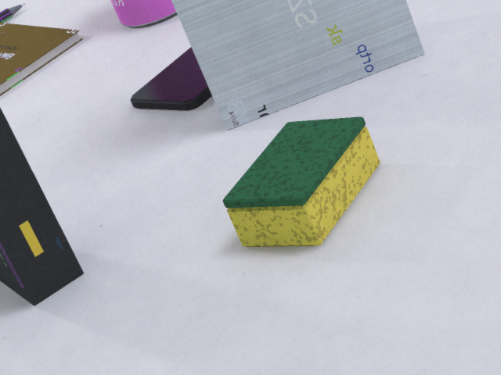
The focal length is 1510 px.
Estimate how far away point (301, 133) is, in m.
0.94
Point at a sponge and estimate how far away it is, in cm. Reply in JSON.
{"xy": [302, 183], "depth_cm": 88.1}
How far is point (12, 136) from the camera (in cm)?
91.4
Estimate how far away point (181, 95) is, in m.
1.13
